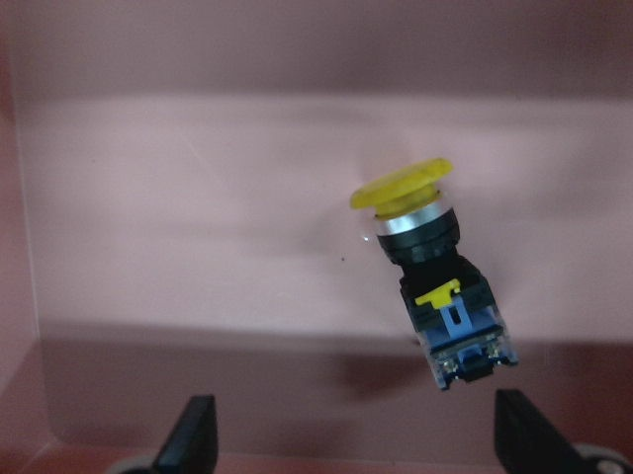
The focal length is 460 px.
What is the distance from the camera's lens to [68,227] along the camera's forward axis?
199 millimetres

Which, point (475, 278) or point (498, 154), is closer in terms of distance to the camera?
point (475, 278)

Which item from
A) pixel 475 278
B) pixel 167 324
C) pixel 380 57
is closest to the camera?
pixel 475 278

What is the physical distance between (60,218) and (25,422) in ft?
0.309

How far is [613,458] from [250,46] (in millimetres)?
175

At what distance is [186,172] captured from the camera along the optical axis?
192 mm

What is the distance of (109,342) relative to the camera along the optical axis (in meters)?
0.207

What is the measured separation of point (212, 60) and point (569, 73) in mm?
139

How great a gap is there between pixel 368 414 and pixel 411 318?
0.070m

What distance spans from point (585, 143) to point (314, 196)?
109 millimetres

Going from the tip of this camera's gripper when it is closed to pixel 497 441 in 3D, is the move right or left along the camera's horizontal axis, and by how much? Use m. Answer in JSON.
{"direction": "right", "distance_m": 0.045}

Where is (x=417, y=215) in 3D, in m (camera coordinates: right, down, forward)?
(0.034, -0.008, 0.156)

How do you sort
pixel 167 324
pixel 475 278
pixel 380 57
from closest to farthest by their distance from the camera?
1. pixel 475 278
2. pixel 380 57
3. pixel 167 324

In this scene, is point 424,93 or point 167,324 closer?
point 424,93

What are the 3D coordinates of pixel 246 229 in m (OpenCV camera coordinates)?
(-0.030, -0.004, 0.194)

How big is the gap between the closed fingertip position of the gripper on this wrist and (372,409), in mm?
49

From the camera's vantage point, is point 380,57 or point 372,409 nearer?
point 380,57

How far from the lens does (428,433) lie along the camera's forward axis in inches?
8.07

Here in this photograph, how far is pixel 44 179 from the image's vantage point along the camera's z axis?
0.642 feet

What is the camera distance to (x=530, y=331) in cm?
19.4

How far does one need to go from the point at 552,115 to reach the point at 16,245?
22.8 centimetres

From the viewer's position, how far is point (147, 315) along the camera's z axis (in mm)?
204

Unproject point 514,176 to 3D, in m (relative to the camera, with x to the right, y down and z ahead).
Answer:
(0.079, -0.025, 0.184)

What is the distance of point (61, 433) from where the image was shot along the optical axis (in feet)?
0.713

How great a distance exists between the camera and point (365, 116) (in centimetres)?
18.3

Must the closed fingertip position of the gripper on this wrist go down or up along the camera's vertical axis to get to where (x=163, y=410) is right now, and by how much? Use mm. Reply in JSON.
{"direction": "down", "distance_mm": 22}

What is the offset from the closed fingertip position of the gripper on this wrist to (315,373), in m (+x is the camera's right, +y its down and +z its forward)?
(-0.013, 0.002, 0.043)
